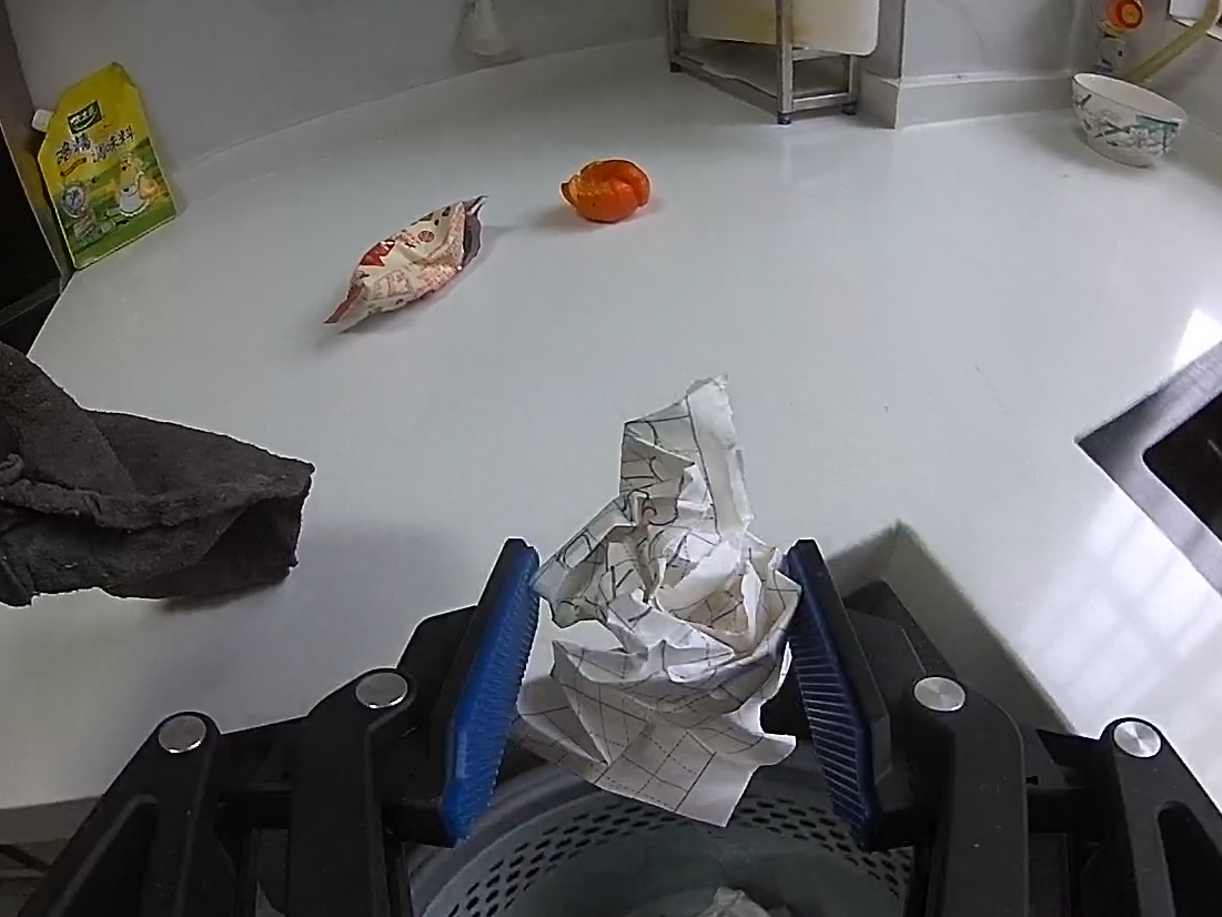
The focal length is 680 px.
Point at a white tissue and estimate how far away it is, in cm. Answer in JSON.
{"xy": [657, 713], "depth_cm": 10.2}
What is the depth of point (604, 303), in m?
0.344
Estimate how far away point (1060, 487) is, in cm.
23.5
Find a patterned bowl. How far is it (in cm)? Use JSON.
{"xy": [1127, 121], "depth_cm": 44.5}
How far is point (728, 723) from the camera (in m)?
0.107
